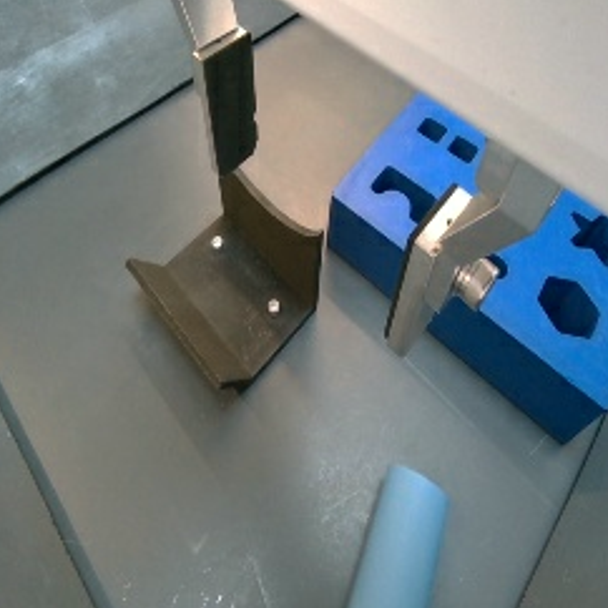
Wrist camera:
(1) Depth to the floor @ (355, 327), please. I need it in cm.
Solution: 33.6 cm
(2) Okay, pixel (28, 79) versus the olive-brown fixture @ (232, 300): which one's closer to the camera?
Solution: The olive-brown fixture @ (232, 300)
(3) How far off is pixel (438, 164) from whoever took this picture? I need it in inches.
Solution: 14.0 in
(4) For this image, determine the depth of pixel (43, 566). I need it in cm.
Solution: 23.0 cm
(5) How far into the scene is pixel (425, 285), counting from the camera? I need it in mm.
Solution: 115 mm
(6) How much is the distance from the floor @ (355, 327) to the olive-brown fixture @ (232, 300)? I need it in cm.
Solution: 10.7 cm
